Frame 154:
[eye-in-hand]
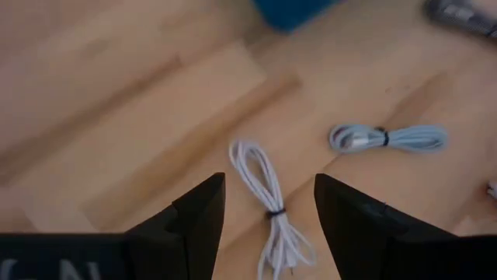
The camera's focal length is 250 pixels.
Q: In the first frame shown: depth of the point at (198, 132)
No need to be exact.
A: about 21 centimeters
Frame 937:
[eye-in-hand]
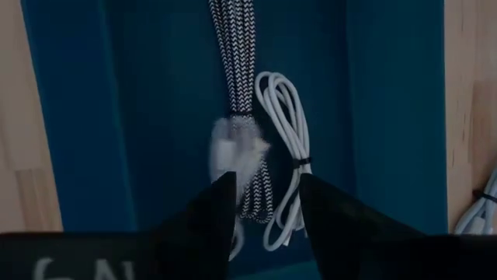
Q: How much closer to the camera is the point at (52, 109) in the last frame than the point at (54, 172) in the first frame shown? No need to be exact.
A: 8 centimeters
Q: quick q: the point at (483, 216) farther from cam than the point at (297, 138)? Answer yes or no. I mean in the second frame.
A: yes
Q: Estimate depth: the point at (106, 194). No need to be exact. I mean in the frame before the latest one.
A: about 20 centimeters
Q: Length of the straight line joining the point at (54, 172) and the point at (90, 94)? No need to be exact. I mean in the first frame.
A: about 6 centimeters
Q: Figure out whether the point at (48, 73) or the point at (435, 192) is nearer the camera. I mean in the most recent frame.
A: the point at (48, 73)
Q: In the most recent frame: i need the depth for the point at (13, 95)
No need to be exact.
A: about 15 centimeters
